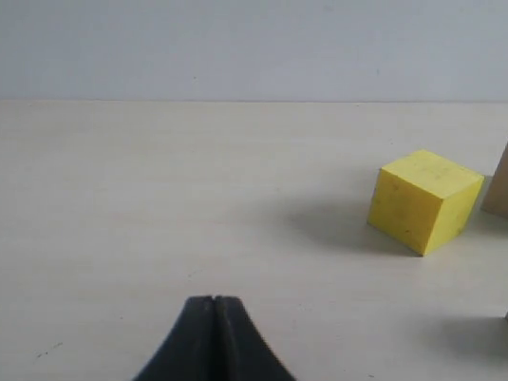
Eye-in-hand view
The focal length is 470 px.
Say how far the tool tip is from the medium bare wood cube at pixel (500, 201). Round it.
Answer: Around 0.42 m to the medium bare wood cube at pixel (500, 201).
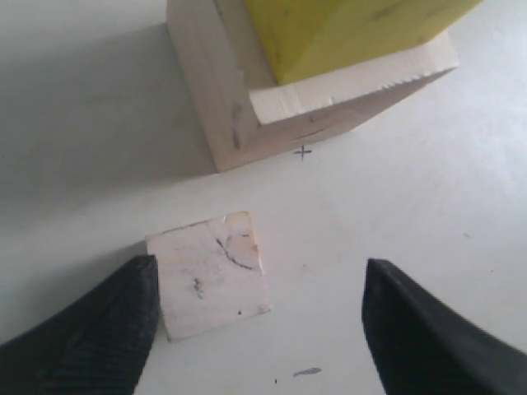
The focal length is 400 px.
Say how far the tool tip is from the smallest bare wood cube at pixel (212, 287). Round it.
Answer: Around 0.04 m to the smallest bare wood cube at pixel (212, 287).
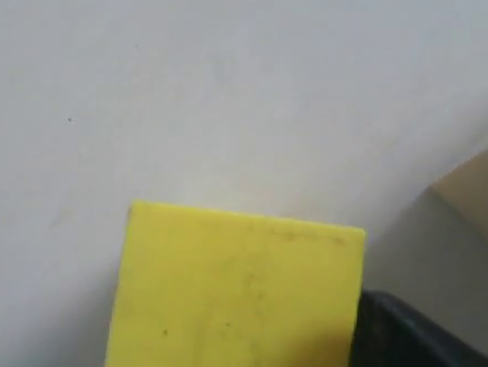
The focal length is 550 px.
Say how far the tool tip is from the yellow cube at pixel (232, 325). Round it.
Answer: Around 0.02 m to the yellow cube at pixel (232, 325).
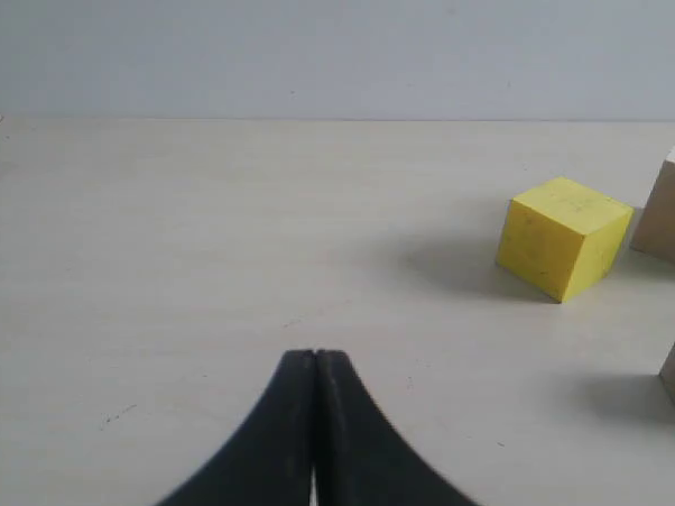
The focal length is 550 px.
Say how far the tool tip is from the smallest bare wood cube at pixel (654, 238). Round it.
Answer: Around 0.42 m to the smallest bare wood cube at pixel (654, 238).
